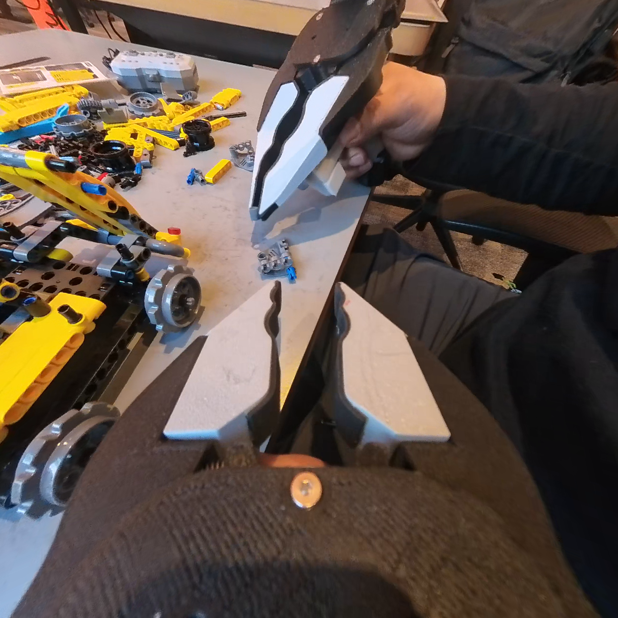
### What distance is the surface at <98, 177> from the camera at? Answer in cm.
24.2 cm

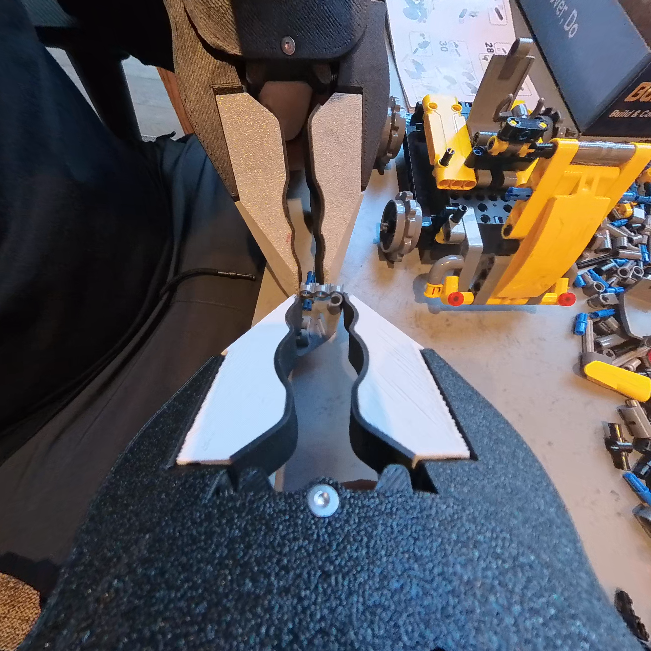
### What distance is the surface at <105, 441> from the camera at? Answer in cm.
20.9 cm

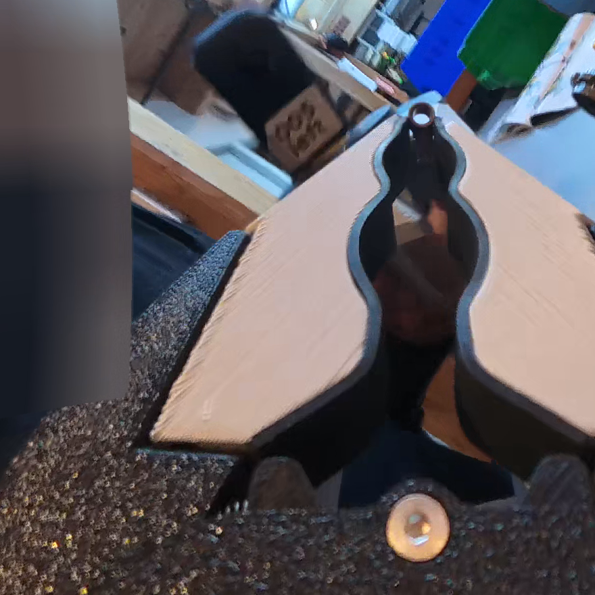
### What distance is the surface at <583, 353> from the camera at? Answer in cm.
7.0 cm

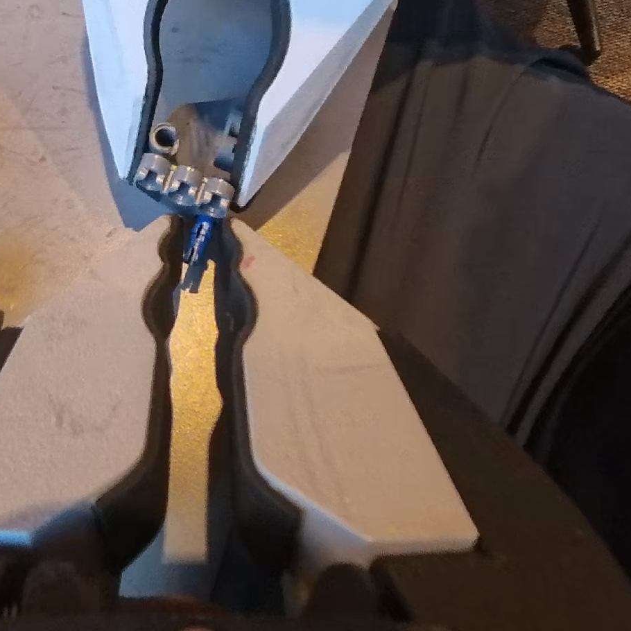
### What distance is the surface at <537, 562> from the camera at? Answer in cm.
7.0 cm

